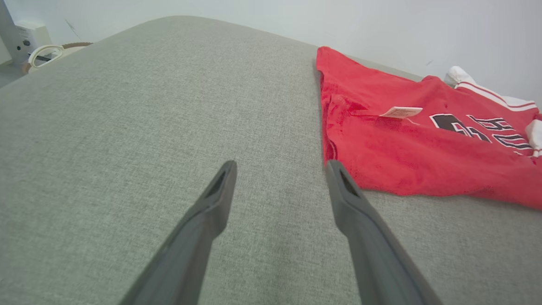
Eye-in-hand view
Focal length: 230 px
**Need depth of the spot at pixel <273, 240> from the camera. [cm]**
Approximately 14.4 cm.

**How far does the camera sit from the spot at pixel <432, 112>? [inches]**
Roughly 10.1 in.

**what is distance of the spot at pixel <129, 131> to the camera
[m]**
I'd estimate 0.173 m.

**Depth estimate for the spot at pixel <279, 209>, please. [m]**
About 0.155 m.

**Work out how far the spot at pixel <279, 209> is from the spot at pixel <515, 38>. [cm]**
It's about 70.2 cm.

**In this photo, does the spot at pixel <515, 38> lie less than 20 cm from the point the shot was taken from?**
No.

